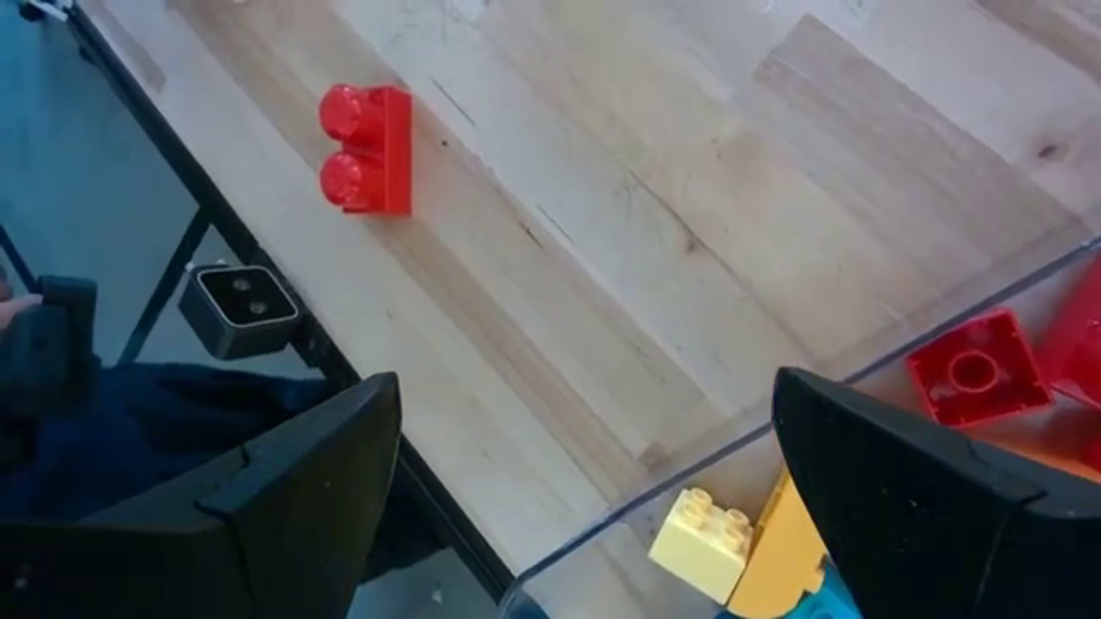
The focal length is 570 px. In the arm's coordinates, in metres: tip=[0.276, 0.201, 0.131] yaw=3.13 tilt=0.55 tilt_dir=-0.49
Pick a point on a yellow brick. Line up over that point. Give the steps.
Yellow brick: at (701, 532)
Going straight down, the gripper lands at: (738, 319)
Gap right in the image ~ -0.004 m
Gap up in the image ~ -0.078 m
Image right, in the arm's axes = (cos(yaw), sin(yaw)) = (cos(3.13), sin(3.13)) = (-1.000, 0.012)
Image up, in the arm's axes = (-sin(yaw), cos(yaw)) = (-0.012, -1.000)
Move = gap right * image right + gap up * image up = -0.004 * (-1.000, 0.012) + (-0.078) * (-0.012, -1.000) = (0.005, 0.078) m
Target = tip + move = (0.276, 0.201) + (0.005, 0.078) = (0.281, 0.279) m
Distance to move = sqrt(0.005**2 + 0.078**2) = 0.078 m
Already lined up (within 0.02 m)? 0.078 >= 0.02, so no
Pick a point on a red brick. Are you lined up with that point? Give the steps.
Red brick: at (972, 365)
Going straight down, the gripper lands at: (738, 319)
Gap right in the image ~ 0.077 m
Gap up in the image ~ -0.008 m
Image right, in the arm's axes = (cos(yaw), sin(yaw)) = (cos(3.13), sin(3.13)) = (-1.000, 0.012)
Image up, in the arm's axes = (-sin(yaw), cos(yaw)) = (-0.012, -1.000)
Move = gap right * image right + gap up * image up = 0.077 * (-1.000, 0.012) + (-0.008) * (-0.012, -1.000) = (-0.077, 0.009) m
Target = tip + move = (0.276, 0.201) + (-0.077, 0.009) = (0.199, 0.210) m
Distance to move = sqrt((-0.077)**2 + 0.009**2) = 0.078 m
Lined up (within 0.02 m)? 0.078 >= 0.02, so no
